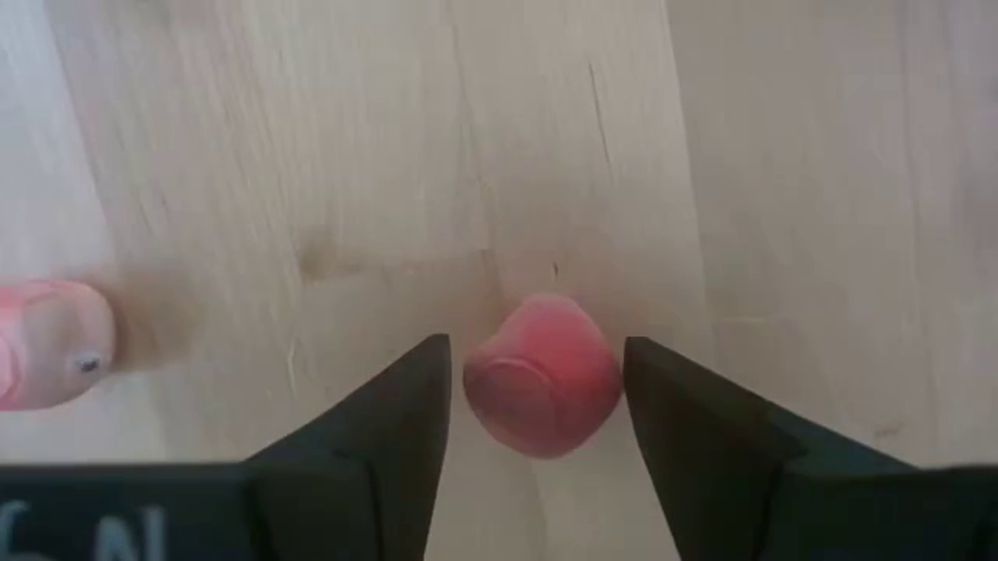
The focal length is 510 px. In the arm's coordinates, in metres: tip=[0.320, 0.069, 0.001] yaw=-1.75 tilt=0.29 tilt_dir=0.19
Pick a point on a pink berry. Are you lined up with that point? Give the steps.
Pink berry: at (543, 376)
Where the gripper would land: (546, 363)
Gap right in the picture ≈ -0.001 m
Gap up in the picture ≈ 0.001 m
Picture right, in the arm's axes = (cos(yaw), sin(yaw)) = (cos(-1.75), sin(-1.75)) = (-0.178, -0.984)
Picture up, in the arm's axes = (-sin(yaw), cos(yaw)) = (0.984, -0.178)
Move = gap right · picture right + gap up · picture up = -0.001 · (-0.178, -0.984) + 0.001 · (0.984, -0.178) = (0.001, 0.001) m
Target = tip + move = (0.320, 0.069) + (0.001, 0.001) = (0.321, 0.070) m
Length of the move = √(0.001² + 0.001²) = 0.001 m
Lined up (within 0.02 m)? 0.001 < 0.02, so yes
